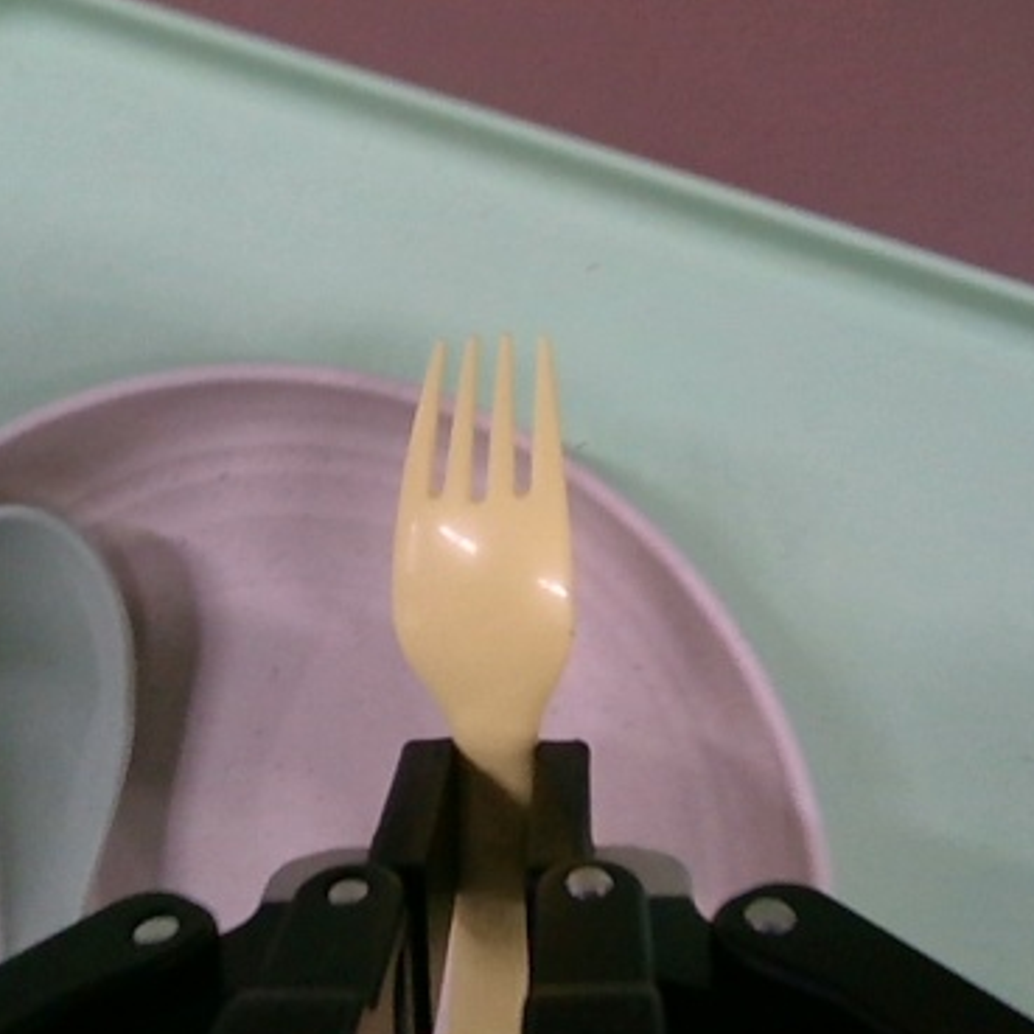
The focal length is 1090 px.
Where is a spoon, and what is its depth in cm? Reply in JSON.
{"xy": [29, 609], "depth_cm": 19.9}
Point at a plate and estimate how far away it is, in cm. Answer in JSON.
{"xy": [233, 491], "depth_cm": 20.8}
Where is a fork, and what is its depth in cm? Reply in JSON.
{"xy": [483, 547], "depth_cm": 15.4}
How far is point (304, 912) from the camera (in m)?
0.114
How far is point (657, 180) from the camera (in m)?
0.212
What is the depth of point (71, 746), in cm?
19.8
